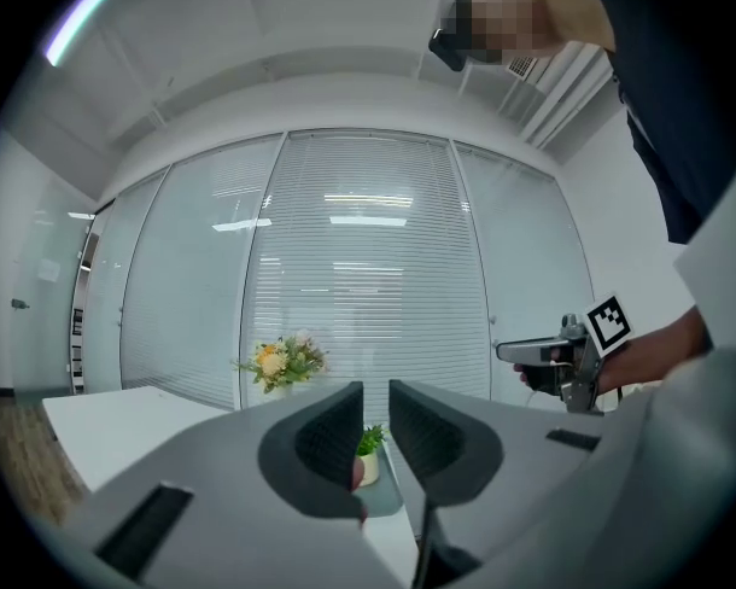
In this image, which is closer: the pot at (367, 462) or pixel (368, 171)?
the pot at (367, 462)
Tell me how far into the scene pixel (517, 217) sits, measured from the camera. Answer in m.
0.770 m
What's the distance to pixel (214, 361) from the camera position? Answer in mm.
595 mm
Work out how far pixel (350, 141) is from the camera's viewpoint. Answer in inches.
32.7 in
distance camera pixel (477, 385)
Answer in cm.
61.1 cm
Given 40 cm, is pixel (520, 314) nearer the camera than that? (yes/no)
no
